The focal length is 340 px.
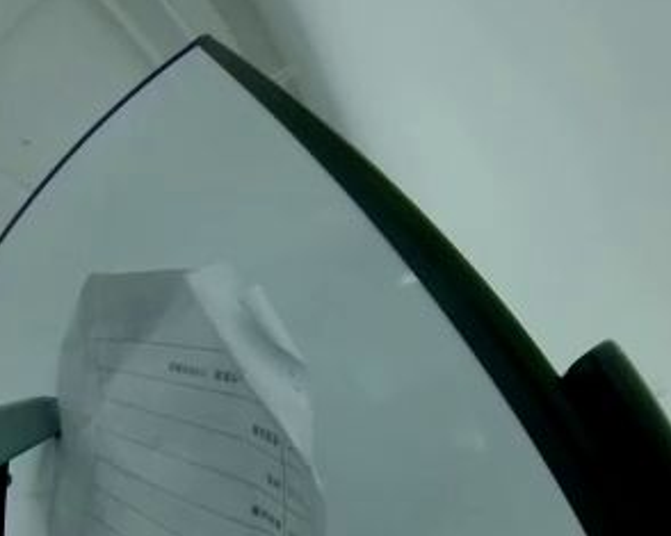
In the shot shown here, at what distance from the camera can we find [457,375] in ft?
0.369

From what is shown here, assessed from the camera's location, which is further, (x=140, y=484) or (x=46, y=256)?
(x=46, y=256)

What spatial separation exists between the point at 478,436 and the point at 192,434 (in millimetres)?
120

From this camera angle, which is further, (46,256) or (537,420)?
(46,256)

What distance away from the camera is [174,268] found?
0.198 meters

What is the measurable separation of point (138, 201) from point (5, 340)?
0.212 m

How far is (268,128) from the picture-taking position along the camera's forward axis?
0.799 feet

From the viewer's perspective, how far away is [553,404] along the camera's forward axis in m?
0.095

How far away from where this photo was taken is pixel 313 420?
0.123 metres

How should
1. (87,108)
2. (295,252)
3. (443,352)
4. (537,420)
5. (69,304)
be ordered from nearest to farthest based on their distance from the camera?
(537,420) < (443,352) < (295,252) < (69,304) < (87,108)

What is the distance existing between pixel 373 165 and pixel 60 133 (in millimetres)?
2556

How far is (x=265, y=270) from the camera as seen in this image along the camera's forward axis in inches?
6.60

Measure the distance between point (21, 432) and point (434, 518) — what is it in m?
0.211

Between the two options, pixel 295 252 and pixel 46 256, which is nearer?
pixel 295 252

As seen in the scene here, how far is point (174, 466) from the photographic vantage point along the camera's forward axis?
5.03 inches

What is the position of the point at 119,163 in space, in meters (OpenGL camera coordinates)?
(-0.214, 0.119, -0.330)

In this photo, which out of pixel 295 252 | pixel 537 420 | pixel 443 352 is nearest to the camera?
pixel 537 420

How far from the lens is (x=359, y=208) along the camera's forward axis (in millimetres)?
171

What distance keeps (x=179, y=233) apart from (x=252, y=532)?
7.12 inches

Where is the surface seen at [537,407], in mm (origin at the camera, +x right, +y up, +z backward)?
(66, -41, -97)

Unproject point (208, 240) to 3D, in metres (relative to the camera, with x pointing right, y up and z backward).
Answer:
(-0.072, 0.018, -0.199)

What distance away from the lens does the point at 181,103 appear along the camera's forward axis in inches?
13.44
